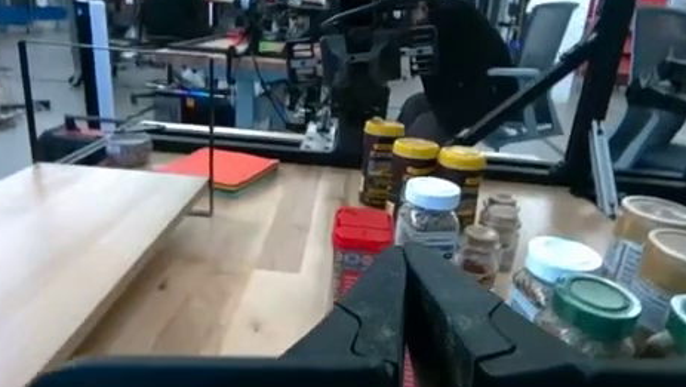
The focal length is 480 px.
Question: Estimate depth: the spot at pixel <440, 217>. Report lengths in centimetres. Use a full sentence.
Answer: The spot at pixel <440, 217> sits 38.9 cm from the camera.

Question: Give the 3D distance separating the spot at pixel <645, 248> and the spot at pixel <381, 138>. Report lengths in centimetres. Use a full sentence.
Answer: The estimated distance from the spot at pixel <381, 138> to the spot at pixel <645, 248> is 33.1 cm.

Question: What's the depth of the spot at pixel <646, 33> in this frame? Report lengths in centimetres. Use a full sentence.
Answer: The spot at pixel <646, 33> is at a depth of 153.5 cm.

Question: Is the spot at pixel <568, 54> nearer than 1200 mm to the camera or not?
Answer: Yes

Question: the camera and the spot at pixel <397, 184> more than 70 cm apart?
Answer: No

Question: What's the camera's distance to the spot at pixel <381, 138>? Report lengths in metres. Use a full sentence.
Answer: The spot at pixel <381, 138> appears at a camera distance of 0.590 m.

